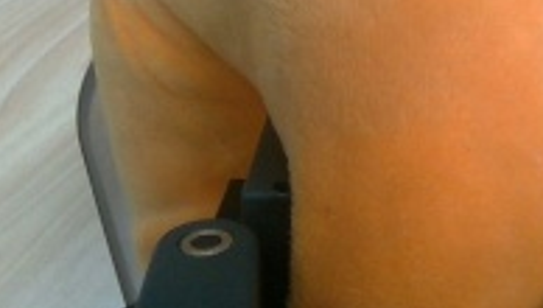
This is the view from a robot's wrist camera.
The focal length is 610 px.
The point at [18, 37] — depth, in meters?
Looking through the camera, the point at [18, 37] is about 0.332 meters away.
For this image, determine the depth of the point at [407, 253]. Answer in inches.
From where the picture was taken, the point at [407, 253] is about 2.9 inches away.
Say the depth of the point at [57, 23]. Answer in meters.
The distance from the camera to the point at [57, 23] is 0.333 meters.
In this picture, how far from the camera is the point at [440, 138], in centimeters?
The z-distance from the camera to the point at [440, 138] is 7.1 centimeters.
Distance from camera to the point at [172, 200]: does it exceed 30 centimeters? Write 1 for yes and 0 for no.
0
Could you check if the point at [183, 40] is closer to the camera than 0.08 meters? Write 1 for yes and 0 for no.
0
